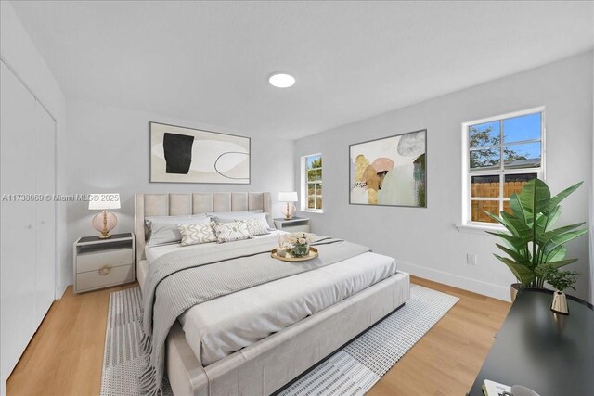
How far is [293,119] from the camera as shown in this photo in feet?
12.7

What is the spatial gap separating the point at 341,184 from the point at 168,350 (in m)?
3.60

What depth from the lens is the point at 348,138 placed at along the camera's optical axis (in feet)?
13.9

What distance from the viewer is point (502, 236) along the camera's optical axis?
221cm

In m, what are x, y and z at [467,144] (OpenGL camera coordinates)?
(2.14, 0.68, -2.94)

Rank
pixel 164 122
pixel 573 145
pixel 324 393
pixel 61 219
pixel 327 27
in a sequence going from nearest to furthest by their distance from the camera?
pixel 324 393 → pixel 327 27 → pixel 573 145 → pixel 61 219 → pixel 164 122

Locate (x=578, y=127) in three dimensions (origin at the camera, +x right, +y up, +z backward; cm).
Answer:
(262, 66, -217)

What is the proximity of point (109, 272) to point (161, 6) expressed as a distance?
3.02m

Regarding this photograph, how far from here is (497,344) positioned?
3.08 feet

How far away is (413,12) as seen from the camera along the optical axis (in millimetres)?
1635

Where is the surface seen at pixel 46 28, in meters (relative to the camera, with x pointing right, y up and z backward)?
(-1.88, 1.28, -1.75)

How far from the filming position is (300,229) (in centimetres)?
472

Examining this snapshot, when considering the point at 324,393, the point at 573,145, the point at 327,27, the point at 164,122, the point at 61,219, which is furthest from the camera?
the point at 164,122

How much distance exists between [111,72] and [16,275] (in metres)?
1.96

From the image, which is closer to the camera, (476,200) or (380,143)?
(476,200)

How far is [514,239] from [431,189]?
3.81 ft

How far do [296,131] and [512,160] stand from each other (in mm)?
3254

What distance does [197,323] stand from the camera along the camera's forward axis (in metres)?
1.30

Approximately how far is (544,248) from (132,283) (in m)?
4.57

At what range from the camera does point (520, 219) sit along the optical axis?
6.92 feet

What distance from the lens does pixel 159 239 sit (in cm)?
288

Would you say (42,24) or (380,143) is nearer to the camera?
(42,24)

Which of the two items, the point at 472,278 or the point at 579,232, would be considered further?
the point at 472,278
